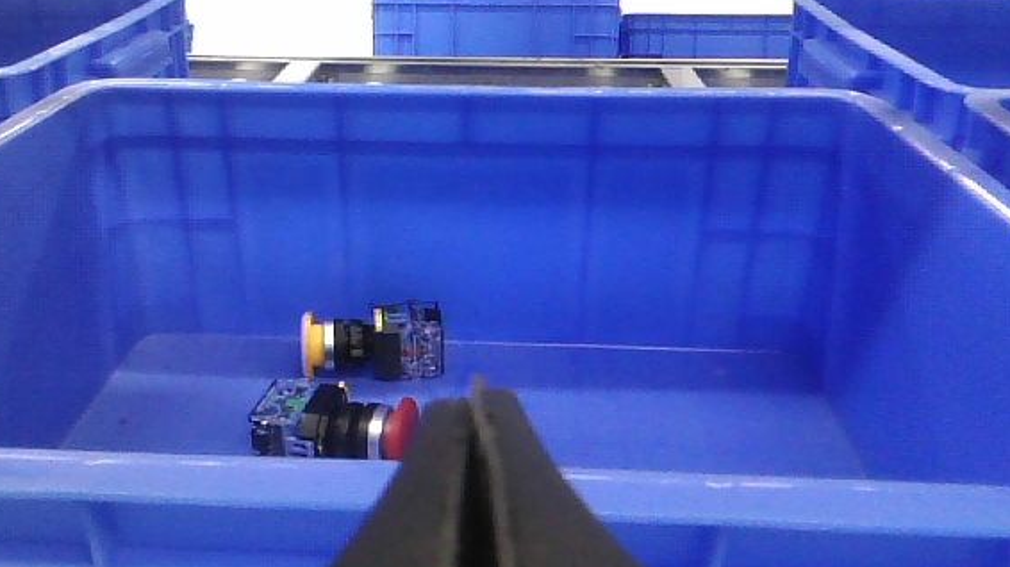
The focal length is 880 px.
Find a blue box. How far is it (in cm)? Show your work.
Position in the image: (418, 18)
Opposite edges: (373, 21), (620, 21)
Apparent size = 620 - 373 = 247 px
True size ≈ 42.5 cm
Distance = focal length * true size / apparent size = 880 * 42.5 / 247 = 151.4 cm
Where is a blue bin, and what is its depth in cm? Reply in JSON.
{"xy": [748, 302], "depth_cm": 51.3}
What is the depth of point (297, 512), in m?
0.195
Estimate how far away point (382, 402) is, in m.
0.485
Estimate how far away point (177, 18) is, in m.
0.757
